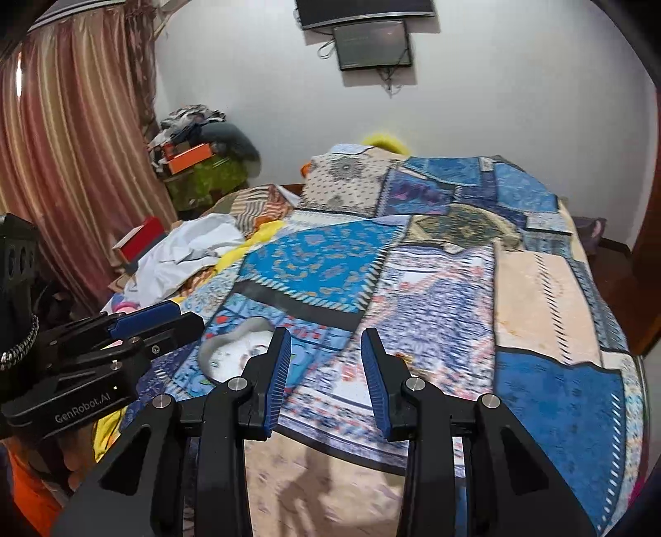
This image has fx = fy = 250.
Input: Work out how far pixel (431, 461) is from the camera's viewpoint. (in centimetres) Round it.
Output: 5 cm
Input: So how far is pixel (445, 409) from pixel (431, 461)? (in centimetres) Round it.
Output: 2 cm
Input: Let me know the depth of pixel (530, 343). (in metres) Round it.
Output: 0.19 m
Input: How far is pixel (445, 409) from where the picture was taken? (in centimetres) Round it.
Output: 6 cm
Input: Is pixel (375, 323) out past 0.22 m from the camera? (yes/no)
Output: yes
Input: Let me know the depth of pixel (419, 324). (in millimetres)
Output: 233 mm
